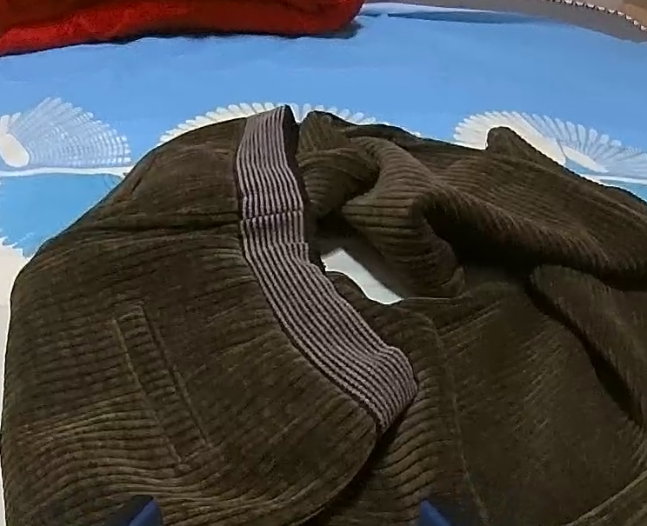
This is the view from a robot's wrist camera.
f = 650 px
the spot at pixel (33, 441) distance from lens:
11.0 inches
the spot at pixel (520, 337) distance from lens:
15.8 inches
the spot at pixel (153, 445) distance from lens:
11.6 inches
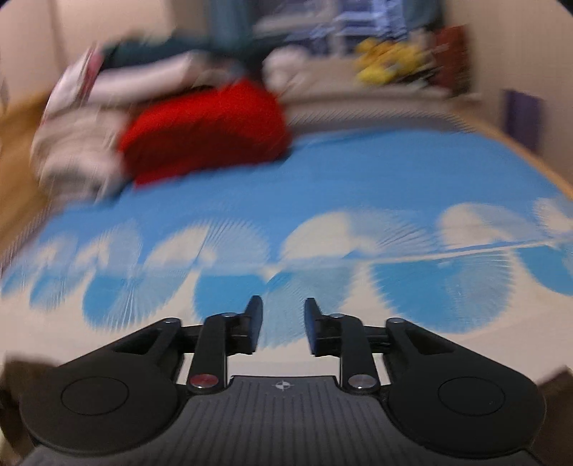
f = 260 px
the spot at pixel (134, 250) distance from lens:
24.2 inches
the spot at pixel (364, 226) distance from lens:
21.2 inches
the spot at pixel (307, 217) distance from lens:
23.5 inches
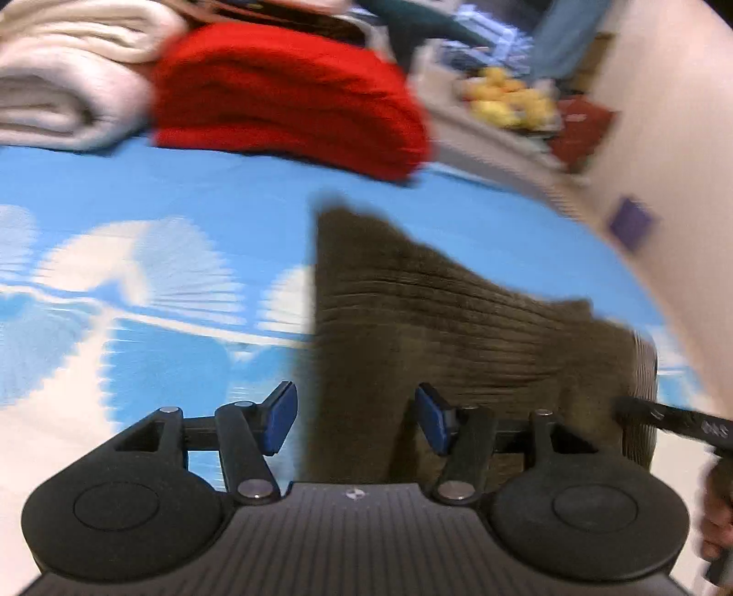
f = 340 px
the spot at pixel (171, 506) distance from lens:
2.0 inches
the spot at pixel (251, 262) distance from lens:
14.7 inches
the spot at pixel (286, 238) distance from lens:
16.7 inches
